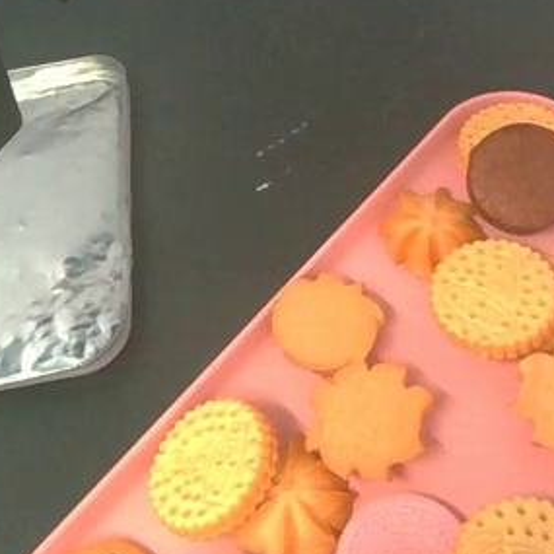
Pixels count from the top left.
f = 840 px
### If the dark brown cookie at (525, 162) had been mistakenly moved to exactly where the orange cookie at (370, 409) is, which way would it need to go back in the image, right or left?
right

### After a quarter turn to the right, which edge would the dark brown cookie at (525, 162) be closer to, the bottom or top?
bottom

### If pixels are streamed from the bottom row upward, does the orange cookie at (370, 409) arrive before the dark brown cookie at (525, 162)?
yes

